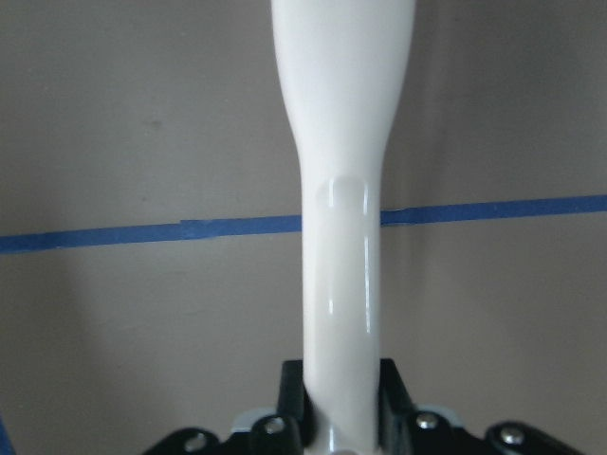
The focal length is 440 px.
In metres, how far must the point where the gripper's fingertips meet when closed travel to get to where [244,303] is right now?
0.110

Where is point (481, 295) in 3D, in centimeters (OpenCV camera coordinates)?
(10.4, 4.3, 26.4)

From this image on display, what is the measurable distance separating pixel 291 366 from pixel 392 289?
0.401 ft

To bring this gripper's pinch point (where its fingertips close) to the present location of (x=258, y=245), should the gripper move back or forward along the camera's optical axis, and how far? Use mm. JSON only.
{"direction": "forward", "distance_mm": 84}

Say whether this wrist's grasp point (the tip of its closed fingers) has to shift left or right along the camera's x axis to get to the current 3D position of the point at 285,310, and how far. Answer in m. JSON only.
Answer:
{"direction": "left", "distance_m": 0.025}

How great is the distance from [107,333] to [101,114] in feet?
0.420

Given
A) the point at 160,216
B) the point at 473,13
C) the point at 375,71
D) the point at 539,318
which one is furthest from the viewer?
the point at 539,318

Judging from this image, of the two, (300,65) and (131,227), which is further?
(131,227)

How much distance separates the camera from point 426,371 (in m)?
0.282

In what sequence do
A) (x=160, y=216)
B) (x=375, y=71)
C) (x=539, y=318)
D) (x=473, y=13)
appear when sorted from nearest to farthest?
1. (x=375, y=71)
2. (x=473, y=13)
3. (x=160, y=216)
4. (x=539, y=318)

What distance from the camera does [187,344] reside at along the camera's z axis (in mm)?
265

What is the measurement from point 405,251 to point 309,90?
143 mm

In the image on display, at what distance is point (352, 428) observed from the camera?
0.135 m

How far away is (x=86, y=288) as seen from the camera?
0.248 meters

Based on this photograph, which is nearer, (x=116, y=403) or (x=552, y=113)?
(x=552, y=113)

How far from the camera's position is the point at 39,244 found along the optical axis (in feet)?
0.776

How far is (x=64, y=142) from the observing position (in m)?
0.218

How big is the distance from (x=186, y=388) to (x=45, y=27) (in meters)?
0.213

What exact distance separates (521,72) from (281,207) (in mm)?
139

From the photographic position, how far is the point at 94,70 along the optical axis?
207mm

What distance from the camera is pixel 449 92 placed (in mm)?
219

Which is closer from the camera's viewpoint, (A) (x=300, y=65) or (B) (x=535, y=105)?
(A) (x=300, y=65)

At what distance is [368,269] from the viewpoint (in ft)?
0.444

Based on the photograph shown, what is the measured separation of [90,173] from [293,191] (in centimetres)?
10.5

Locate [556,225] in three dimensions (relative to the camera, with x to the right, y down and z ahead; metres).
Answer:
(0.141, 0.000, 0.250)

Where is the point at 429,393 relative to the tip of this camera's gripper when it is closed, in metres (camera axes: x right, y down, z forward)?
(0.068, 0.052, 0.130)

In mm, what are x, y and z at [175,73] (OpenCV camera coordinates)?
(-64, -72, 209)
